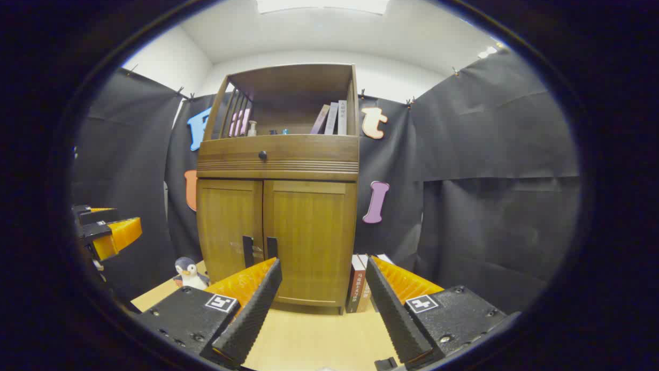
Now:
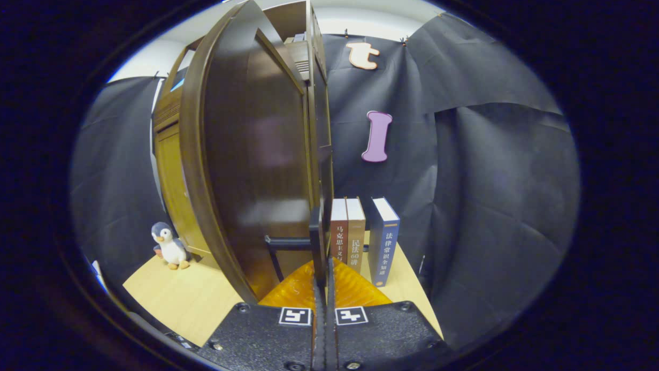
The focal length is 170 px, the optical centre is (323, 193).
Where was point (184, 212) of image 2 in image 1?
[224, 258]
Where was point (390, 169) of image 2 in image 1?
[383, 228]
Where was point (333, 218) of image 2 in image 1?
[356, 269]
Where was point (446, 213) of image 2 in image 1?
[427, 261]
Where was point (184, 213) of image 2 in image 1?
[224, 259]
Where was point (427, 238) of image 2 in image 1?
hidden
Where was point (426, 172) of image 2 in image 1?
[411, 229]
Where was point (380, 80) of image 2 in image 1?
[384, 149]
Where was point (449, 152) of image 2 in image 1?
[432, 214]
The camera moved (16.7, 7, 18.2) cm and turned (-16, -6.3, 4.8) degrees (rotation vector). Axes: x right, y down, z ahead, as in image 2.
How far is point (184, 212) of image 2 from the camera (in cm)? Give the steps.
In image 1: (224, 258)
Lens distortion: too large to triangulate
Depth ≈ 42.2 cm
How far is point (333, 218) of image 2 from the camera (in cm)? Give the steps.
In image 1: (356, 269)
Lens distortion: too large to triangulate
Depth ≈ 39.2 cm
